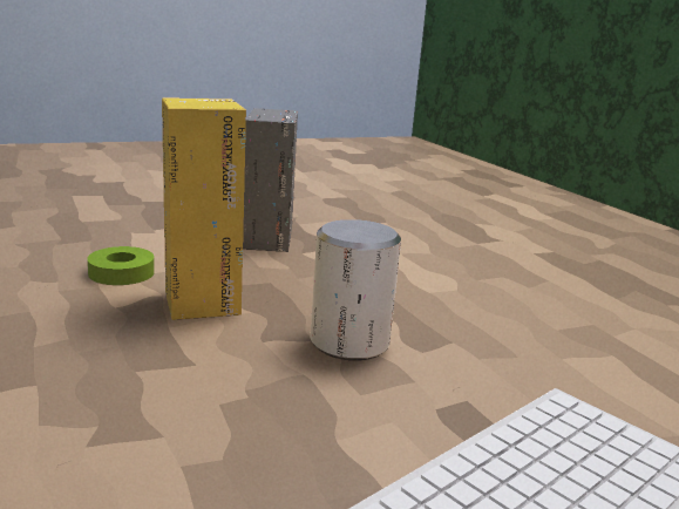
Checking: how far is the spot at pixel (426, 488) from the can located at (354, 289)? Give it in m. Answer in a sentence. I'd say 0.194 m.
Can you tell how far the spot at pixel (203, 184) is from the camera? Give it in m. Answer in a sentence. It's about 0.604 m away.
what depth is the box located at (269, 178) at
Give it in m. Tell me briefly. Roughly 0.812 m.
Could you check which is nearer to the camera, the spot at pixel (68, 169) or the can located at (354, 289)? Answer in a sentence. It looks like the can located at (354, 289) is nearer.
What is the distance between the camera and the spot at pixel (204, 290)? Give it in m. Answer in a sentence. It's roughly 0.640 m from the lens.
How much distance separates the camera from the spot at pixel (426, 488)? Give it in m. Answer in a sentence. Its depth is about 0.414 m.
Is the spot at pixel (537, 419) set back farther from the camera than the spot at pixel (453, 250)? no
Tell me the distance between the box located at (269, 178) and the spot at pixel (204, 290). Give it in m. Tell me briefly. 0.218 m
